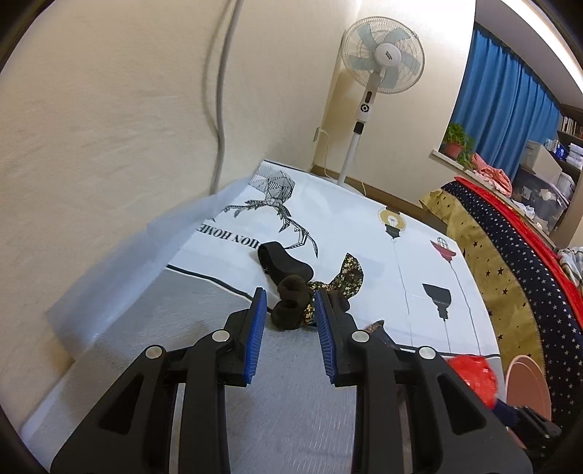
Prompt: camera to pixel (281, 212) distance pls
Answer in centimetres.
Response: 35.2

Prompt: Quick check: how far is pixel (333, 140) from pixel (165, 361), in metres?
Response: 1.479

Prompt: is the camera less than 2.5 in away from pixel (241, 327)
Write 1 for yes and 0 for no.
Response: 0

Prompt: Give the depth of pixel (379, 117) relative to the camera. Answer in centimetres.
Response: 117.8

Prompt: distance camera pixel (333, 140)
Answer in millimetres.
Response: 1341

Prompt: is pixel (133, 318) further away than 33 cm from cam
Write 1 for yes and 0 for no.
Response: 0

